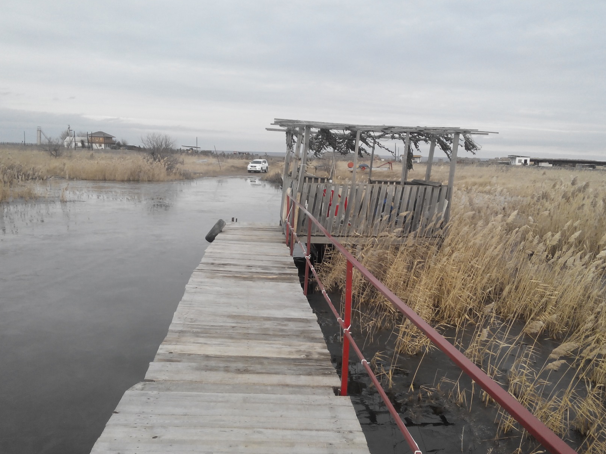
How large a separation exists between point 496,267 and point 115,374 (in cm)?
642

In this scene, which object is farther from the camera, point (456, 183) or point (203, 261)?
point (456, 183)

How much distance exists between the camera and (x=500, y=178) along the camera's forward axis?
28.2 meters

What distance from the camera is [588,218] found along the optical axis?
1014cm

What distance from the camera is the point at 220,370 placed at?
12.0 feet

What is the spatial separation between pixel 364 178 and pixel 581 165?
58.2 metres

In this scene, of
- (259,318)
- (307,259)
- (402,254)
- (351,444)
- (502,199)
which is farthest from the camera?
(502,199)

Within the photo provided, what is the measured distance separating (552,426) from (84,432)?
4.48m

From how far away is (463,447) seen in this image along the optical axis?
13.1 feet

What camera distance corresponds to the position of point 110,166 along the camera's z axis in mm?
26163

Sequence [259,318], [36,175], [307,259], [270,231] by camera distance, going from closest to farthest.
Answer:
[259,318] → [307,259] → [270,231] → [36,175]

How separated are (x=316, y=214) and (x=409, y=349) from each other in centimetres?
416

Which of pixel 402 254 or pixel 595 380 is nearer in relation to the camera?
pixel 595 380

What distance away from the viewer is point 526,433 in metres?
4.22

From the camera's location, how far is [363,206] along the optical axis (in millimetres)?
9211

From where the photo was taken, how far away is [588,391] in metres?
4.20

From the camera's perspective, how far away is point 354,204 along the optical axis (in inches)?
362

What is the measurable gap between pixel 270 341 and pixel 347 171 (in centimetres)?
3619

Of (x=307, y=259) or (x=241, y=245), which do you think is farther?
(x=241, y=245)

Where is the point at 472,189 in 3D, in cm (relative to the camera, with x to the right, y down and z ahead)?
(651, -146, 1640)

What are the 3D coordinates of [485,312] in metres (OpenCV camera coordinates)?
(2.53, 1.20, 5.94)

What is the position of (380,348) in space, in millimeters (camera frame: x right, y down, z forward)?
(1082, 1706, 5966)

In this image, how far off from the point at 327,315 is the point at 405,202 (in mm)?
3601
